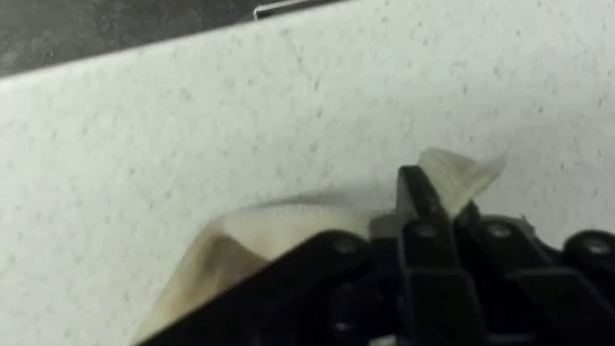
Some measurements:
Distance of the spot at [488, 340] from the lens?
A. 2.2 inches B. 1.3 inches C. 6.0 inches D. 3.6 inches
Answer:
D
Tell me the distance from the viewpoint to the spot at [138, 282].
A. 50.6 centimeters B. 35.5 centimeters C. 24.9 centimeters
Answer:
C
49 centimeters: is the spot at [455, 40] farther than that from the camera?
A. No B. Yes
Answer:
A
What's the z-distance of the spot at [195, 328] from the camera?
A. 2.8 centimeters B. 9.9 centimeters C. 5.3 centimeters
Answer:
B
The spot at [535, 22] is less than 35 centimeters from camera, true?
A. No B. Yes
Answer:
B
